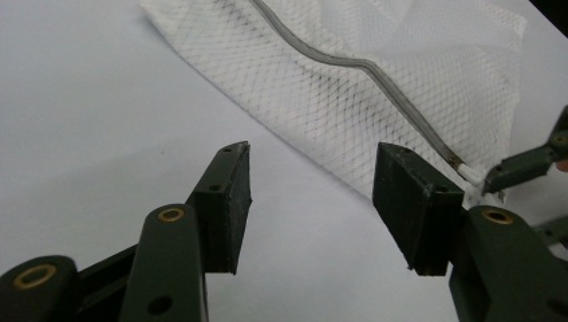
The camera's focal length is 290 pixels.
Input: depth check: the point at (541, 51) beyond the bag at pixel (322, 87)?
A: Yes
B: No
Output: A
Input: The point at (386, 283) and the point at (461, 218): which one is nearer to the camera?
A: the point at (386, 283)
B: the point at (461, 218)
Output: B
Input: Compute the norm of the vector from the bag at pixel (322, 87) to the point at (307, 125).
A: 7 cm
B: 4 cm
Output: B
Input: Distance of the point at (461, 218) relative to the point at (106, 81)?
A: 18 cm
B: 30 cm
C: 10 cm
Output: A
